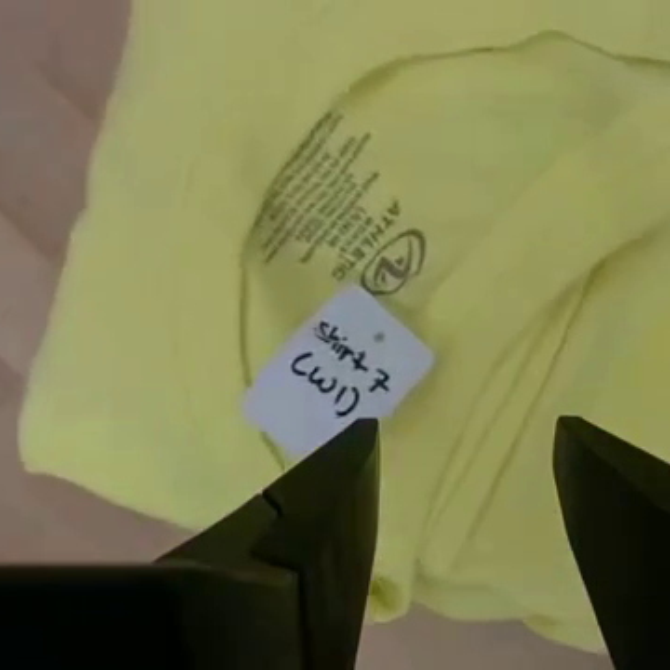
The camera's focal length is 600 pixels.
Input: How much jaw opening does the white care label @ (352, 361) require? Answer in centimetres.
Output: 3.4 centimetres
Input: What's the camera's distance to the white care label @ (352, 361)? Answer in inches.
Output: 6.8 inches
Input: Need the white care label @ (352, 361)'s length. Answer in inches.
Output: 2.1 inches
